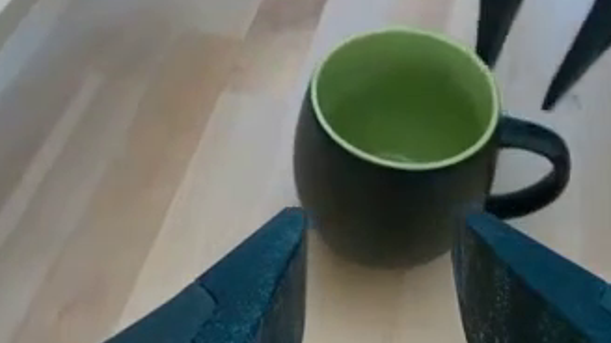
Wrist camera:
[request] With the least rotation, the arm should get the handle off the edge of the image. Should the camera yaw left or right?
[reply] left
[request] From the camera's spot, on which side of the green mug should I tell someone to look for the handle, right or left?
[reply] right
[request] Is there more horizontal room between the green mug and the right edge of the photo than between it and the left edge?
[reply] no
